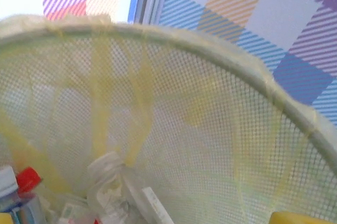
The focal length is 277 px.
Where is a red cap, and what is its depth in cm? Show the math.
Position in the image: (28, 180)
Edges: (18, 173), (33, 188)
Size in pixels = √((33 - 18)² + (188 - 173)²) = 21 px
Real size ≈ 2.0 cm
Depth = focal length × real size / size in pixels = 277 × 2.0 / 21 = 26.4 cm
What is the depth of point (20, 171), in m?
0.261
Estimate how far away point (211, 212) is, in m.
0.280
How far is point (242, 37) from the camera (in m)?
0.518
